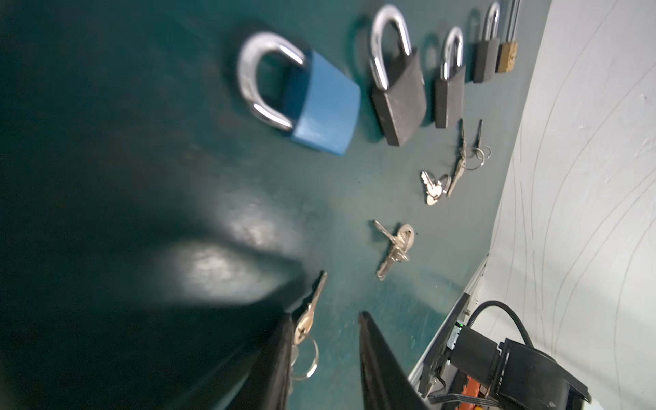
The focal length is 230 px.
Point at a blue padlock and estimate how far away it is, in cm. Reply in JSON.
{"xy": [322, 94], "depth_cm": 7.0}
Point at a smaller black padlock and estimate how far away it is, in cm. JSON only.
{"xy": [488, 46], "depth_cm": 17.7}
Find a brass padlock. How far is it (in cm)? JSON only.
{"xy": [509, 47], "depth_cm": 22.8}
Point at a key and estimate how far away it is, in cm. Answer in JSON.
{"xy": [306, 319], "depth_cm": 10.3}
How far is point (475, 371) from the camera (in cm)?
33.6
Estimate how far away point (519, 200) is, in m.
0.534
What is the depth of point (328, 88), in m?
0.072
